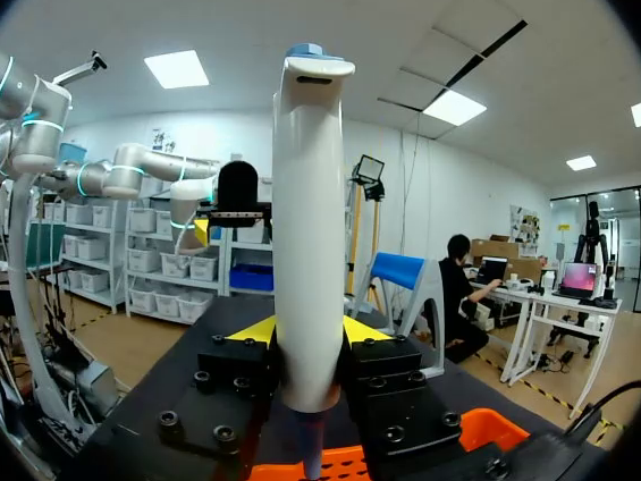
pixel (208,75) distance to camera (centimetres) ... 185
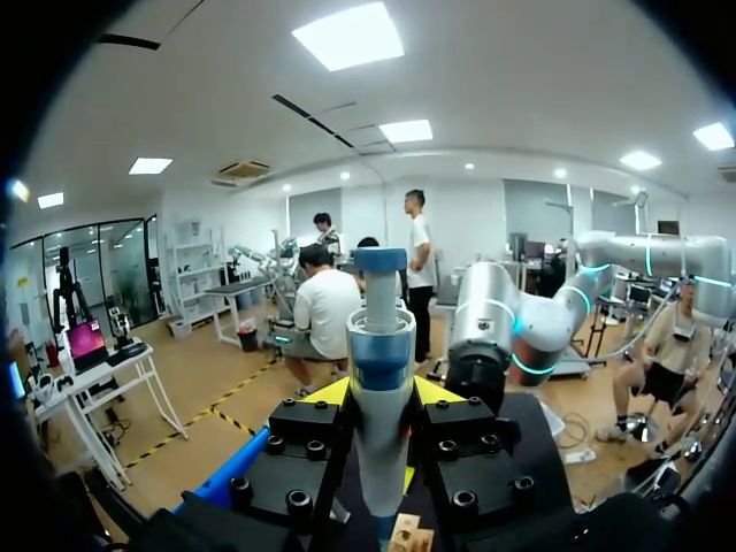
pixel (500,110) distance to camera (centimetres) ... 185
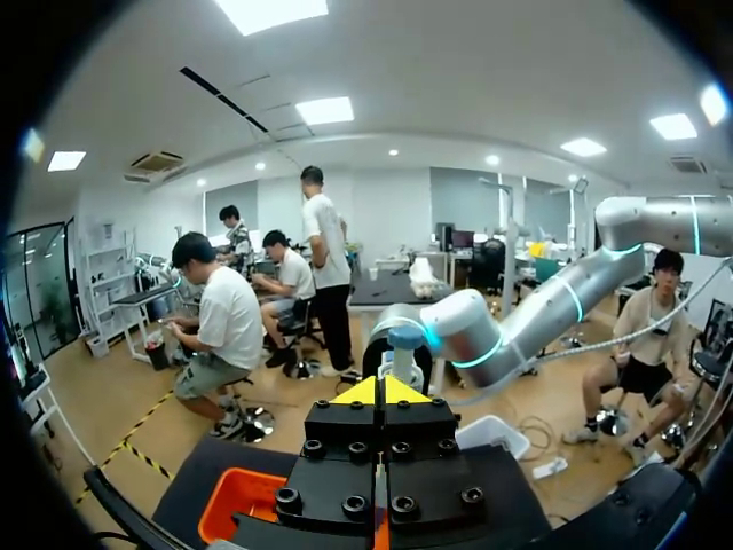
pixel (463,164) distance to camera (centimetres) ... 419
